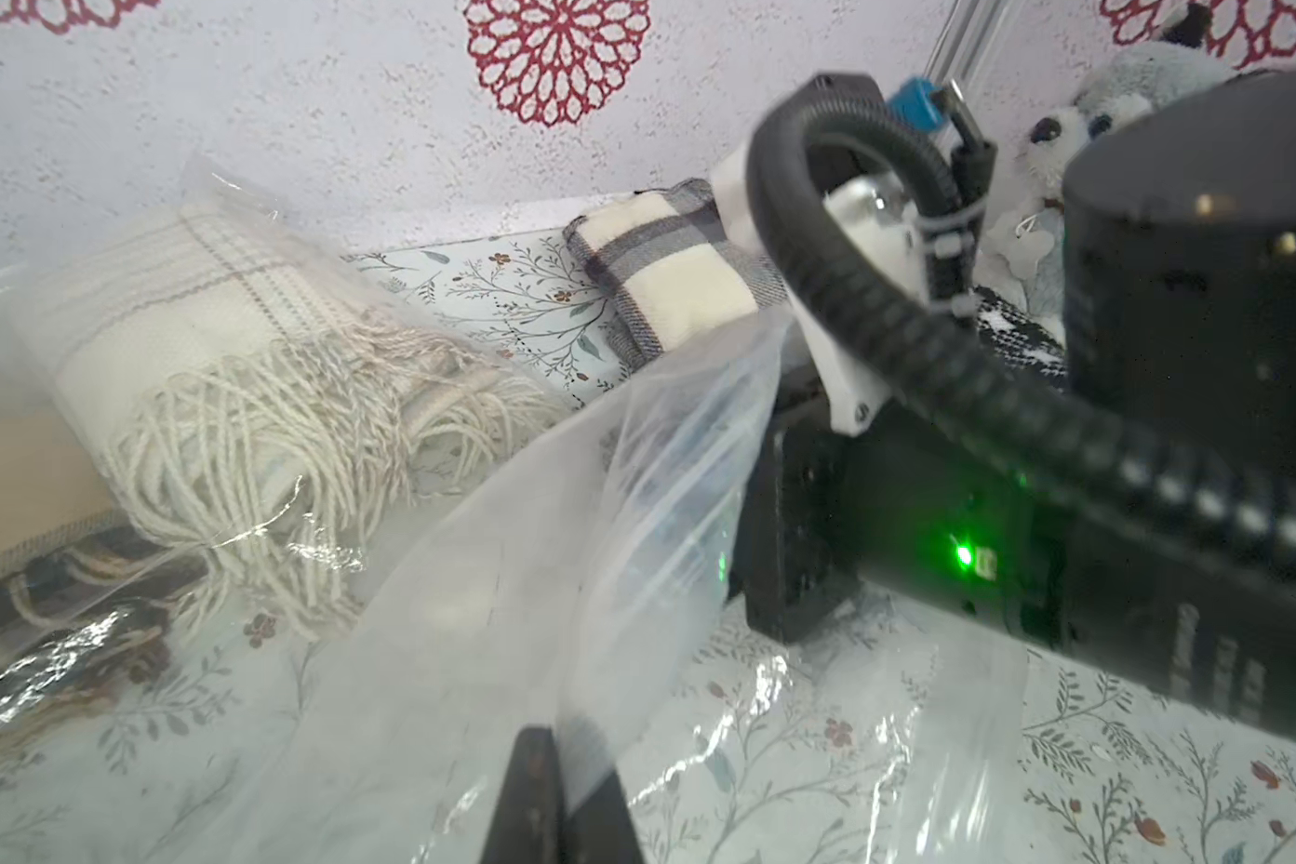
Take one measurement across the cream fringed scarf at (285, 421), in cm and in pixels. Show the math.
True span ≈ 23.7 cm
Edge pixels: (112, 244), (380, 518)
Span in the image = sqrt((380 - 112)^2 + (518 - 244)^2) = 383 px
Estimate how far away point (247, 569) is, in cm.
31.5
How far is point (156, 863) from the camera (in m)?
0.249
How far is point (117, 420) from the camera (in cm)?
30.7
